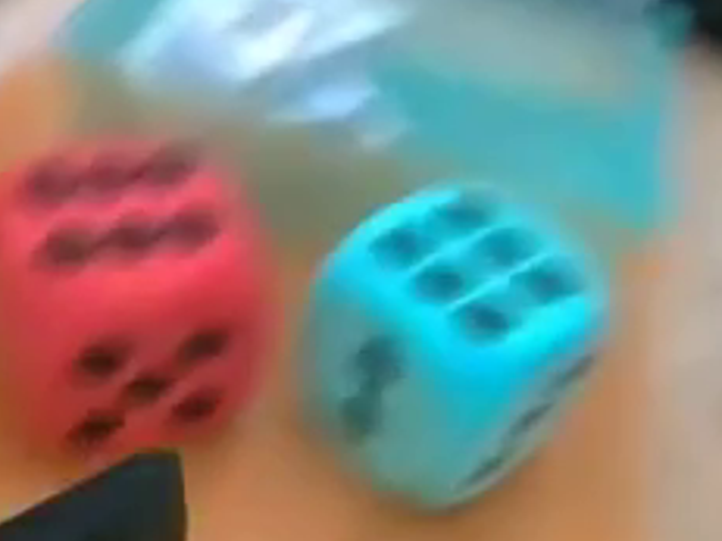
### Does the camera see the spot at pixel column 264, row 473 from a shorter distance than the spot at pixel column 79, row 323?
no

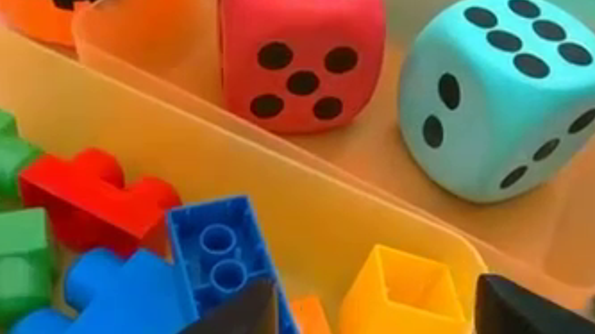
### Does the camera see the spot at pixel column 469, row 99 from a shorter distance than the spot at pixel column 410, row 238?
no

